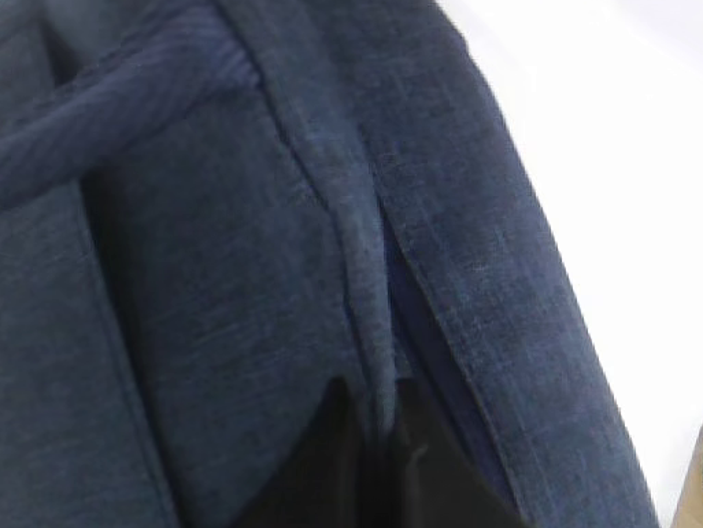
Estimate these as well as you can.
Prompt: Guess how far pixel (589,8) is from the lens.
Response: 0.470 m.

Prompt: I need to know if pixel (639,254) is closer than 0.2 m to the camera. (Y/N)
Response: N

